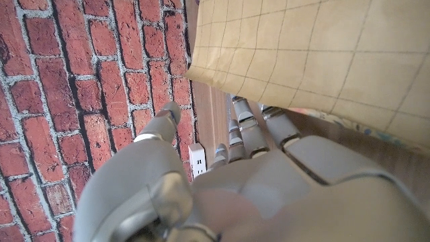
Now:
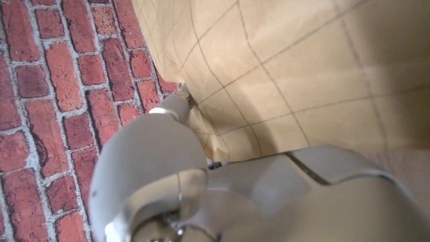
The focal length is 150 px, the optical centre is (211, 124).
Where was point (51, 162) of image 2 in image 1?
[13, 62]
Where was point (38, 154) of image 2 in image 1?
[0, 50]
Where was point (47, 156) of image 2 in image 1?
[8, 54]
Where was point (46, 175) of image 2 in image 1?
[9, 73]
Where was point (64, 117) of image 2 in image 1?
[25, 15]
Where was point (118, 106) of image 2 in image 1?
[89, 21]
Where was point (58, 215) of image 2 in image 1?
[24, 115]
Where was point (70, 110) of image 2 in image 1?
[33, 9]
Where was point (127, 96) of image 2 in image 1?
[100, 12]
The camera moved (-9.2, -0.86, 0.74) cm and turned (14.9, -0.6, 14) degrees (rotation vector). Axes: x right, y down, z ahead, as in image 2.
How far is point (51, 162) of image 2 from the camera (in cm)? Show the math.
Same point in image 1: (13, 62)
Lens distortion: small, but non-square pixels can throw off triangulation
Estimated depth ≈ 38.5 cm
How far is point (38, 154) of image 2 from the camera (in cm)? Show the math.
Same point in image 1: (0, 50)
Lens distortion: small, but non-square pixels can throw off triangulation
Estimated depth ≈ 38.0 cm
